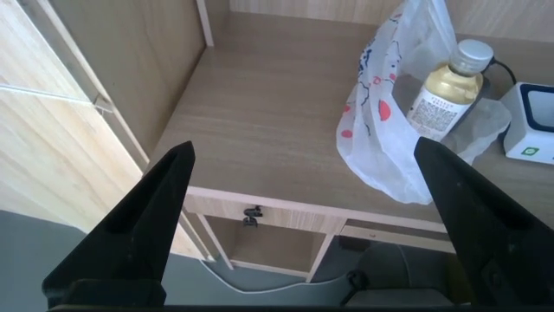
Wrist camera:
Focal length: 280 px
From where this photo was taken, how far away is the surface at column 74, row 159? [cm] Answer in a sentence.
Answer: From the viewpoint of this photo, the surface at column 74, row 159 is 48.9 cm away.
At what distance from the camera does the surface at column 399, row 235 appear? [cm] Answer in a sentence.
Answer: The picture puts the surface at column 399, row 235 at a depth of 46.7 cm.
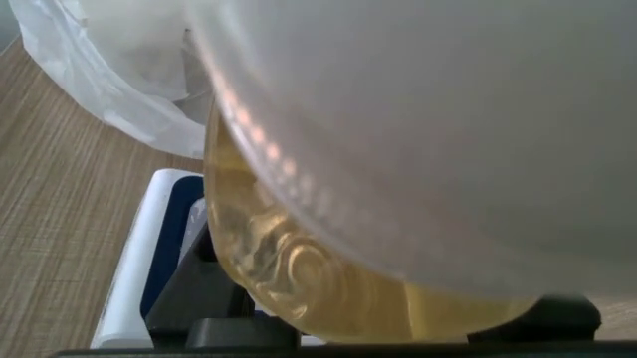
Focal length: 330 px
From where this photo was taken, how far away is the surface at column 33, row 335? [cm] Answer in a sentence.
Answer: From the viewpoint of this photo, the surface at column 33, row 335 is 15.1 cm away.
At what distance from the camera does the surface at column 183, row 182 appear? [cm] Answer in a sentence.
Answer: The picture puts the surface at column 183, row 182 at a depth of 21.6 cm.
